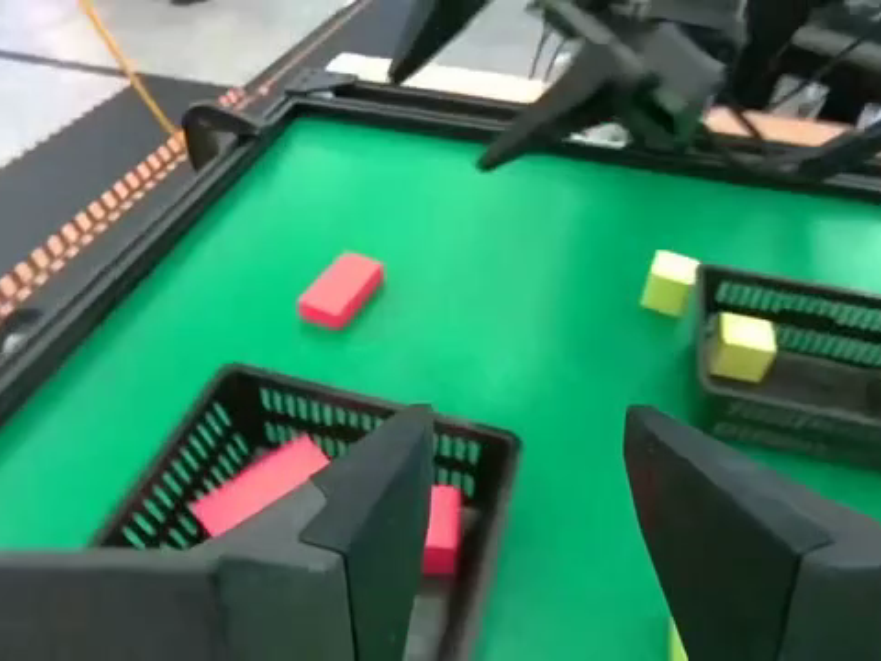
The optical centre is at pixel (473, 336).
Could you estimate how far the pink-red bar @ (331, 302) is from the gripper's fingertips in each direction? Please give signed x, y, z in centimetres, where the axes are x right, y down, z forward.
(-10.6, -4.2, 29.3)
